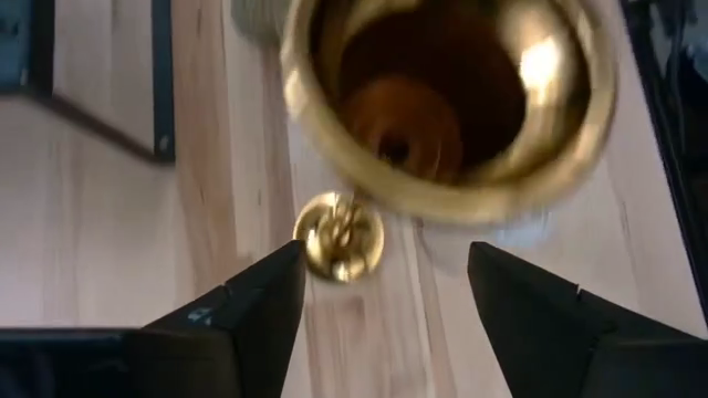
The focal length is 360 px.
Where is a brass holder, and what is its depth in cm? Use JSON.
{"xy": [337, 224], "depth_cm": 32.6}
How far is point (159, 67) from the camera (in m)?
0.335
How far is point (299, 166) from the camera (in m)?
0.339
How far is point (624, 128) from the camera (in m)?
0.389
